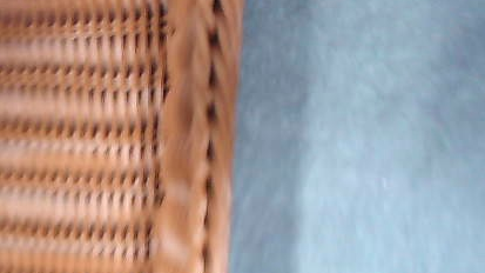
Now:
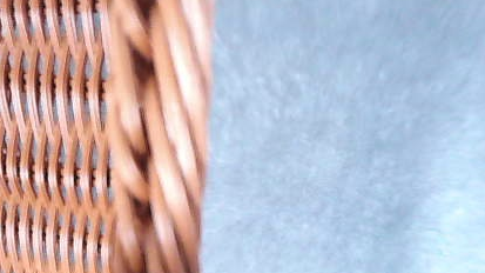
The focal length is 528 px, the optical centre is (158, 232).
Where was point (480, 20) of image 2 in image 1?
out of view
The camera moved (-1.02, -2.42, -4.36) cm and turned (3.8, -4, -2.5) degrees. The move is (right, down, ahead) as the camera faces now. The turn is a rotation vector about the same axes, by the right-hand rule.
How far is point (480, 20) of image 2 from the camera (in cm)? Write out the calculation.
Same point in image 1: out of view, so can't triangulate
Estimated depth ≈ 23.4 cm
